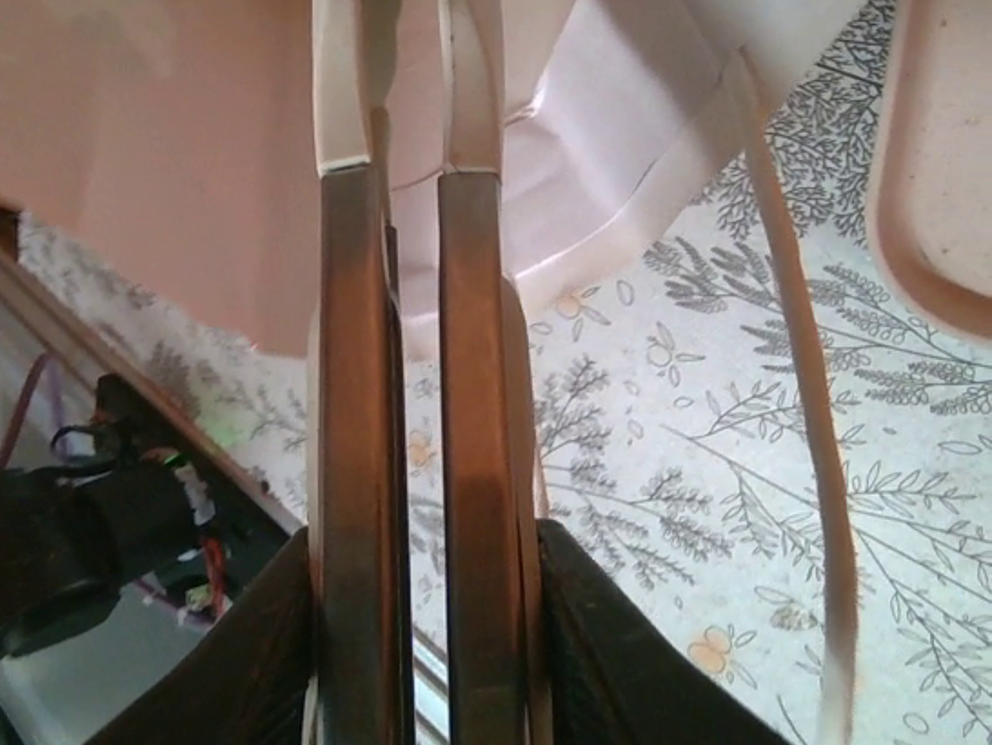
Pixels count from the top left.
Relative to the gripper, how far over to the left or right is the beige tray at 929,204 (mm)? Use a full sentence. The sideways correction needed to align the end effector with the beige tray at 929,204 is 132mm to the right.
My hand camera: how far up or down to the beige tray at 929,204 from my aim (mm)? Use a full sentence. Aligning the fingers with the beige tray at 929,204, as seen in the wrist camera, takes a vertical move of 16mm up.
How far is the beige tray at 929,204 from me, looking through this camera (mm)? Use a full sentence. The beige tray at 929,204 has a depth from the camera of 182mm.
